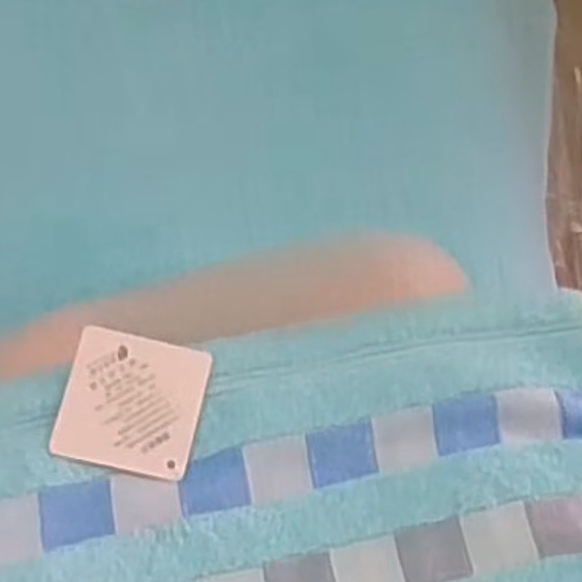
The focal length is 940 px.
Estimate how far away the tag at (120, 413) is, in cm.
35.4
